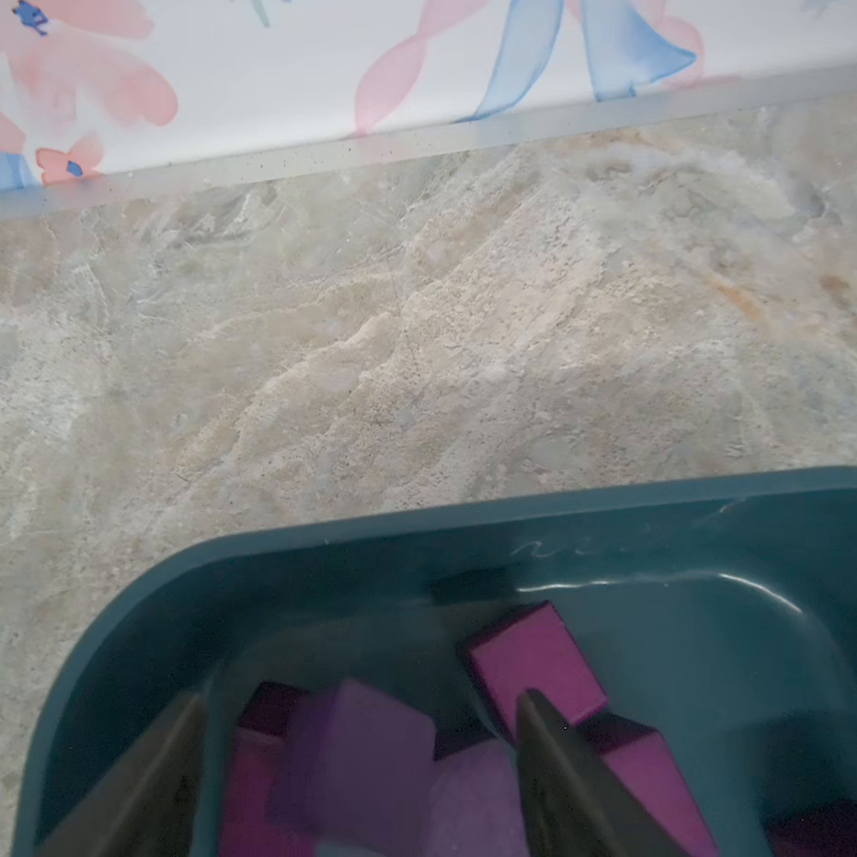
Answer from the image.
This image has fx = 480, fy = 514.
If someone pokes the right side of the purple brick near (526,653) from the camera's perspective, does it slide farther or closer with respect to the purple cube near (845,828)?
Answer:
farther
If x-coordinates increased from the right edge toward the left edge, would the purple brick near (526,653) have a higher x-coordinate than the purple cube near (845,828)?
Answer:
yes
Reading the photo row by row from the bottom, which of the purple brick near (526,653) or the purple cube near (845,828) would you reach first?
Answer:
the purple cube
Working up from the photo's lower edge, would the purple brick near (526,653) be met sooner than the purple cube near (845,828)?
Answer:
no
